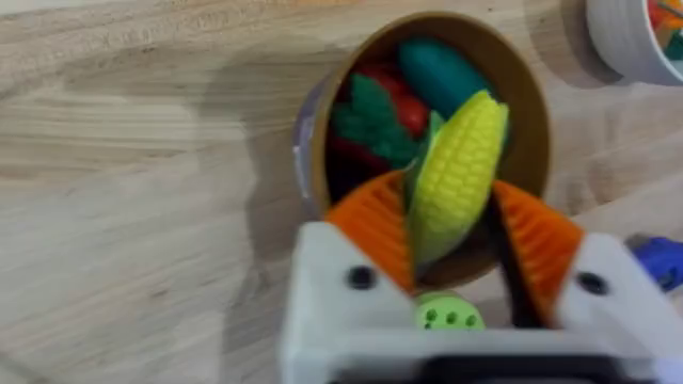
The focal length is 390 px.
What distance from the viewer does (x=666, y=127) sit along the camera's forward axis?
16.33 inches

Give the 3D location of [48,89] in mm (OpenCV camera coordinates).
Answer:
(-172, -63, 230)

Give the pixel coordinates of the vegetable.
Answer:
(459, 160)

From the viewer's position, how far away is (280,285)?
27.4 centimetres

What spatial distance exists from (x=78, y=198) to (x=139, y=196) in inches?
1.30

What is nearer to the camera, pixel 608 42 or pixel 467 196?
pixel 467 196

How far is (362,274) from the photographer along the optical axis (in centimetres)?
12.0

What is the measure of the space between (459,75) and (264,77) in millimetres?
131

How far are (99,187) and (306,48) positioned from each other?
0.17 m

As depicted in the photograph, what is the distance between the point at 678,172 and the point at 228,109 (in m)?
0.47

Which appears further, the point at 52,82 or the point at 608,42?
the point at 608,42

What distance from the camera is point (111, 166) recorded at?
24.0 centimetres

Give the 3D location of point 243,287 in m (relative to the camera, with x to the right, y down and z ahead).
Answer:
(-0.065, 0.063, 0.266)

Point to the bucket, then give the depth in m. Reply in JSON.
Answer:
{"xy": [539, 117], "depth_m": 0.234}

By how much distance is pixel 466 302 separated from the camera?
0.32 meters

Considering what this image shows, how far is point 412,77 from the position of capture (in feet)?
0.75

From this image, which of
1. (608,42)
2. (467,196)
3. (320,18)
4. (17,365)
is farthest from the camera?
(608,42)

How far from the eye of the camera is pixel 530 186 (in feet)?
0.77

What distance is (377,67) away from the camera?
9.20 inches
